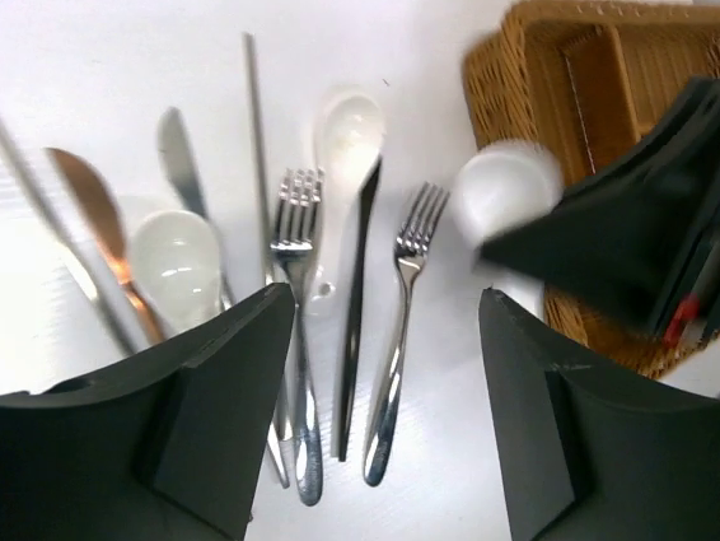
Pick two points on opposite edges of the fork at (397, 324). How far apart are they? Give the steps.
True size ≈ 19.1 cm
Opposite edges: (364, 472), (429, 185)
Size in the image = sqrt((429 - 364)^2 + (472 - 185)^2) = 294 px
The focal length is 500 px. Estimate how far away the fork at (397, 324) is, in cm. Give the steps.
Distance from the camera = focal length * true size / size in the image = 500 * 19.1 / 294 = 32.5 cm
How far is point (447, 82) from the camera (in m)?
0.369
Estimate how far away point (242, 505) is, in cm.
11.0
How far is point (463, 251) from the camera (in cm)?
36.3
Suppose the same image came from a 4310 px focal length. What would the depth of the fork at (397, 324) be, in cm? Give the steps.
Distance from the camera = focal length * true size / size in the image = 4310 * 19.1 / 294 = 280.0 cm
